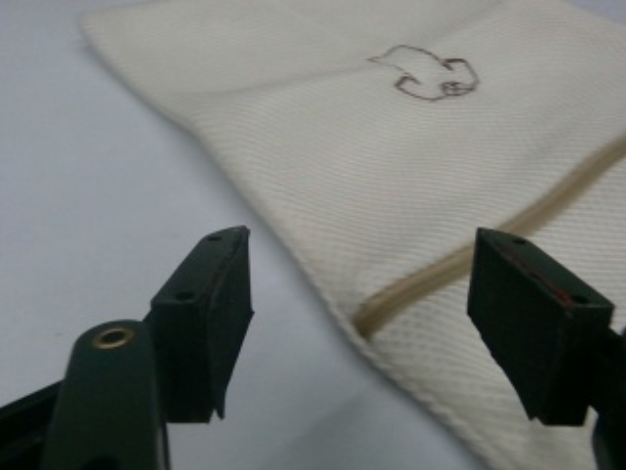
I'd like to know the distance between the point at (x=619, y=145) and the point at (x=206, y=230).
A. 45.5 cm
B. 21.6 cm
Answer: B
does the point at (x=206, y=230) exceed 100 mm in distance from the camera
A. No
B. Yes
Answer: B
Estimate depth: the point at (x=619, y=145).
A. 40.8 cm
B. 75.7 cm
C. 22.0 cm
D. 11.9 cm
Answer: C
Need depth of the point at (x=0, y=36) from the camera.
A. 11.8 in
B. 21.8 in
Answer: A
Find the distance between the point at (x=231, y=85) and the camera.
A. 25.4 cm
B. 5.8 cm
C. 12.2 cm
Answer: A
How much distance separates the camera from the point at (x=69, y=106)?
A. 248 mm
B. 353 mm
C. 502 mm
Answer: A
